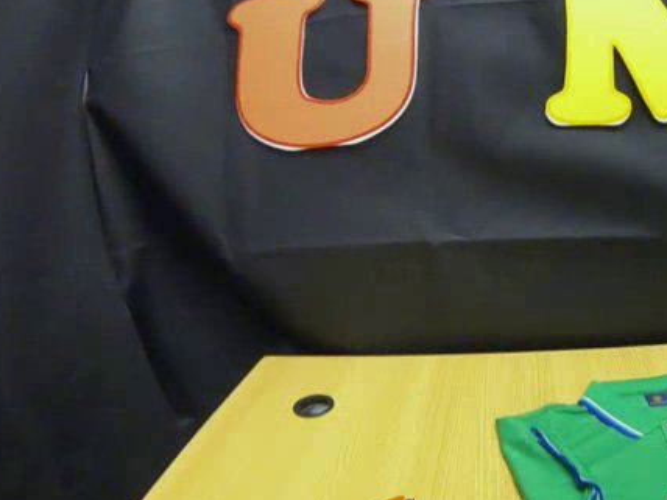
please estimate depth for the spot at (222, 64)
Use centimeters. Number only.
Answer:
69.7
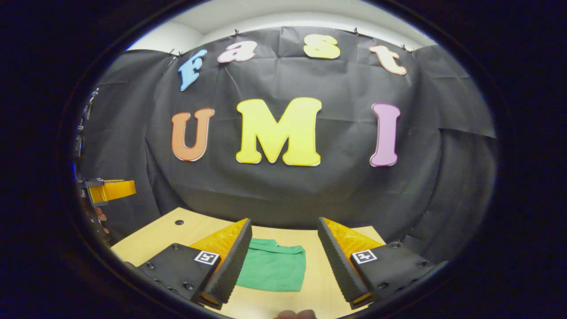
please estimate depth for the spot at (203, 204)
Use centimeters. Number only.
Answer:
62.9
